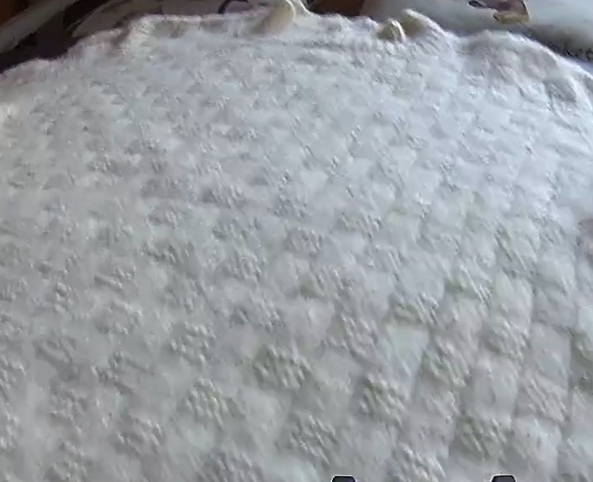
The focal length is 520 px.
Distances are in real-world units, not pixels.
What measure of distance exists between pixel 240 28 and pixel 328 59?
0.111m

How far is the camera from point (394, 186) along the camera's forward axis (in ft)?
0.741

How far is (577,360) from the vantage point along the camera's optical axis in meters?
0.145

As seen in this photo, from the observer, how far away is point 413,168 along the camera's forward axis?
23.7 centimetres

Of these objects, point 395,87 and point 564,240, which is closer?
point 564,240

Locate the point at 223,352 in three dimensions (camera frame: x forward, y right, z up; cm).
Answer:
(16.1, -2.4, -3.4)

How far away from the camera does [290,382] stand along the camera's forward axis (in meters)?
0.150

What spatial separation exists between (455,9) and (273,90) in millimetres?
627

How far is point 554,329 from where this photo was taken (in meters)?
0.157

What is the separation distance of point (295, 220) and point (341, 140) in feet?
0.236

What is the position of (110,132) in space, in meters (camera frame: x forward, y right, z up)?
(0.295, -0.114, 0.069)

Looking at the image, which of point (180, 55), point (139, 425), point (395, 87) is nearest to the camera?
point (139, 425)

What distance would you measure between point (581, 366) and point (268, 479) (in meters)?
0.104

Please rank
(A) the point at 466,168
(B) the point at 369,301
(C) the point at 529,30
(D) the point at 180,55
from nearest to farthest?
(B) the point at 369,301 < (A) the point at 466,168 < (D) the point at 180,55 < (C) the point at 529,30

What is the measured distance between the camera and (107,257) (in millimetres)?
204

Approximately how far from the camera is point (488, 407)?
5.36 inches

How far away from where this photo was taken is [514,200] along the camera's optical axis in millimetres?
215

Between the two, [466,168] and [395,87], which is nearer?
[466,168]

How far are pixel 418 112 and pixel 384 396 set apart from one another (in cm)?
19.0

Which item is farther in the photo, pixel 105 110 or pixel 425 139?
pixel 105 110

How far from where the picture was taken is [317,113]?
289mm

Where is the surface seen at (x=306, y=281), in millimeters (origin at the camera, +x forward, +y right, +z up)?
(182, 4, -14)

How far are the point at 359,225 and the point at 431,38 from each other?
0.235 meters
